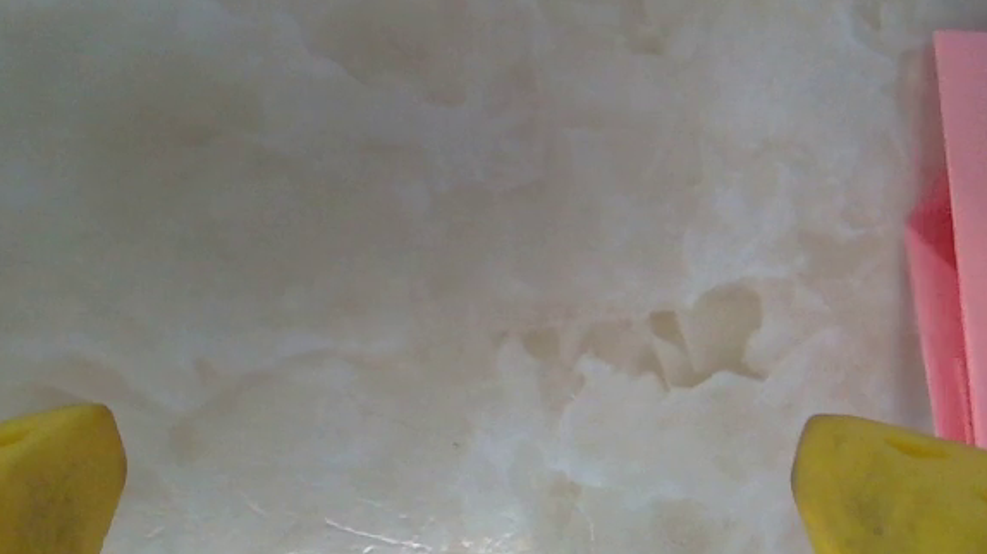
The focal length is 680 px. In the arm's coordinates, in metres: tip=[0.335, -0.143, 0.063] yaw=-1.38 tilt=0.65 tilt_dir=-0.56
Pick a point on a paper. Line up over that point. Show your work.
Paper: at (963, 226)
Going straight down, the gripper lands at: (349, 368)
Error right in the picture ≈ 0.190 m
Error up in the picture ≈ 0.026 m
Picture right, in the arm's axes = (cos(yaw), sin(yaw)) = (cos(-1.38), sin(-1.38)) = (0.190, -0.982)
Picture up, in the arm's axes = (-sin(yaw), cos(yaw)) = (0.982, 0.190)
Move = error right × picture right + error up × picture up = 0.190 × (0.190, -0.982) + 0.026 × (0.982, 0.190) = (0.062, -0.182) m
Goal = tip + move = (0.335, -0.143) + (0.062, -0.182) = (0.397, -0.325) m
Distance to move = √(0.062² + (-0.182)²) = 0.192 m
Lined up before moving (within 0.02 m)? 0.192 ≥ 0.02, so no
